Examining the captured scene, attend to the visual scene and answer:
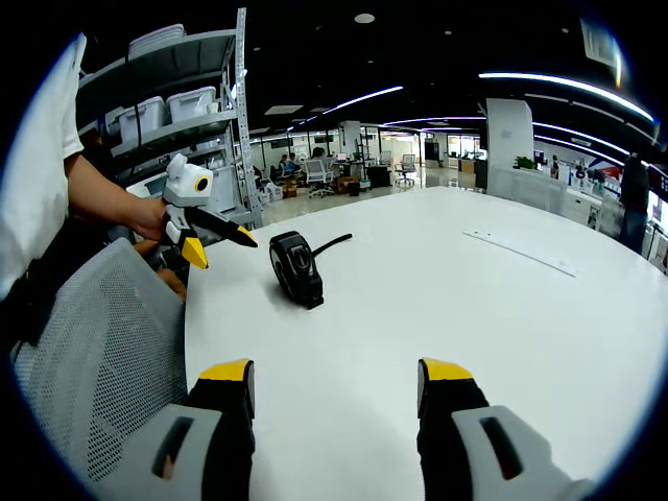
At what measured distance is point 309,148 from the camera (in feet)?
17.925

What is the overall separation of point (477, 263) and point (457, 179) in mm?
5438

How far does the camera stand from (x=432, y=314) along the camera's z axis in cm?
24.4

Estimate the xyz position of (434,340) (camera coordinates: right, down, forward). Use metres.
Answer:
(0.103, 0.089, 0.208)

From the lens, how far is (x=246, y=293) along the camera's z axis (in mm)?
327

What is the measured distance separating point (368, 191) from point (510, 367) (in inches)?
189.19

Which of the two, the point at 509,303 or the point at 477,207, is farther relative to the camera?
the point at 477,207

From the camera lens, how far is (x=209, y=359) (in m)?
0.204

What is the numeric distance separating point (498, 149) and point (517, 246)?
4.924m

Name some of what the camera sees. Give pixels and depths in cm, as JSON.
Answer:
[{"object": "tape measure", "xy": [297, 267], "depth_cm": 26.9}]

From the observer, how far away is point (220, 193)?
1.092 m

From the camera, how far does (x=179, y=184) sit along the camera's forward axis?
262 millimetres

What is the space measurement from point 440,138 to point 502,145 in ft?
6.539

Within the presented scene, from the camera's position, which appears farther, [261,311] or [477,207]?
[477,207]

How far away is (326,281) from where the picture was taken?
33.9cm

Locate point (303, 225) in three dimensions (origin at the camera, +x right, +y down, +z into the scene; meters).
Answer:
(-0.097, -0.088, 0.609)

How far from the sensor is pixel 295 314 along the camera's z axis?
10.76 inches

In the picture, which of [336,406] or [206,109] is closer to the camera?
[336,406]
